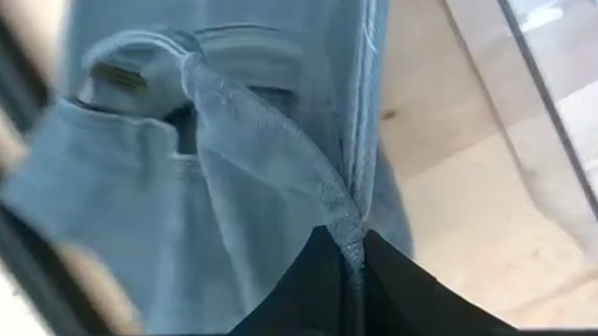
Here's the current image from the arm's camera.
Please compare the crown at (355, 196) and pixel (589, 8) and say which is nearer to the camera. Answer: crown at (355, 196)
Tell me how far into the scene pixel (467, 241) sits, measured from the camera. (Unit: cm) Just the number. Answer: 22.1
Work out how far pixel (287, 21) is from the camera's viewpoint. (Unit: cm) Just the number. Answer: 17.7
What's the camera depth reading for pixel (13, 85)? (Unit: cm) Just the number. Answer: 21.2
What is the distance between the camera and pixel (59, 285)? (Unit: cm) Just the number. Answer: 24.0
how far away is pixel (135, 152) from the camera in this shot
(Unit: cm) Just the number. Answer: 20.0
